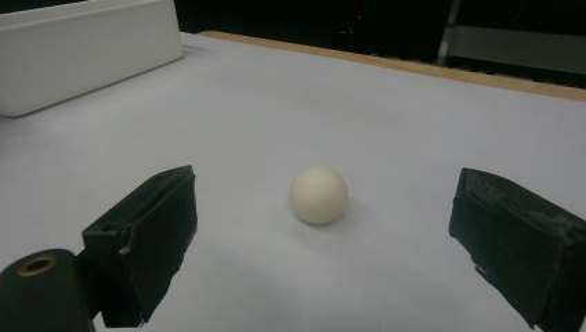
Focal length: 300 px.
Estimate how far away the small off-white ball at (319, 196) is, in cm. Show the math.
Physical size ≈ 3.8 cm
Endpoints: (319, 166), (319, 223)
Size in the image = 223 - 166 = 57 px
Distance from the camera = focal length × physical size / size in the image = 300 × 3.8 / 57 = 20.0 cm
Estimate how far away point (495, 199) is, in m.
0.07
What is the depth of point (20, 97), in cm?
34.9
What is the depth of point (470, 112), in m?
0.33
